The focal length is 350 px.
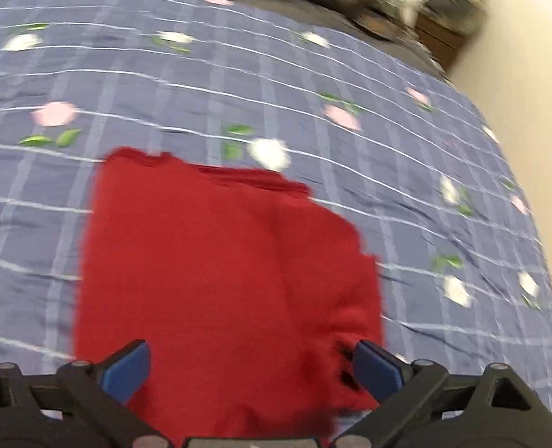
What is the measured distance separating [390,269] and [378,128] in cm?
23.6

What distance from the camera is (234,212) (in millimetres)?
302

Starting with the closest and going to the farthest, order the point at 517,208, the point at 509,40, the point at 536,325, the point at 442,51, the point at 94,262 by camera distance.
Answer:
the point at 94,262
the point at 536,325
the point at 517,208
the point at 509,40
the point at 442,51

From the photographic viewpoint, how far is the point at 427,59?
90.3cm

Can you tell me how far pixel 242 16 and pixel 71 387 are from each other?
2.122ft

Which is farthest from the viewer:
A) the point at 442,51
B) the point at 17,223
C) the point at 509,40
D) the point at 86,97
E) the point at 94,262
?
the point at 442,51

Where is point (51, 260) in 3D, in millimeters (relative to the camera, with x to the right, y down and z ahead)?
(-193, 27, 252)

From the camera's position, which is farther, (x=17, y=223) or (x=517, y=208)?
(x=517, y=208)

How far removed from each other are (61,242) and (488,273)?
1.818 feet

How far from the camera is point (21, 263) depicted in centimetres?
24.0

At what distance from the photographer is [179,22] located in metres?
0.490

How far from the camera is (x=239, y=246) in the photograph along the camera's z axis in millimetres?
278

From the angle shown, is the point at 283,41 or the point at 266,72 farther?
the point at 283,41

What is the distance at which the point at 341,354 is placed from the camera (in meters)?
0.256

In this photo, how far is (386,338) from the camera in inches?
13.03

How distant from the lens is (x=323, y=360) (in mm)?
243

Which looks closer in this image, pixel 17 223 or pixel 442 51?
pixel 17 223

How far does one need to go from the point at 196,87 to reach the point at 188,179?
0.177m

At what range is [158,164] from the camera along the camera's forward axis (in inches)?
11.59

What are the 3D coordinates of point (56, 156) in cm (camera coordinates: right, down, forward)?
(-22.8, -7.8, 30.7)

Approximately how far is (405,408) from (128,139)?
14.42 inches

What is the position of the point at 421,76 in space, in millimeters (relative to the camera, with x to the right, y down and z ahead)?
(343, -354, 713)

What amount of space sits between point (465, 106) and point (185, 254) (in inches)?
31.01
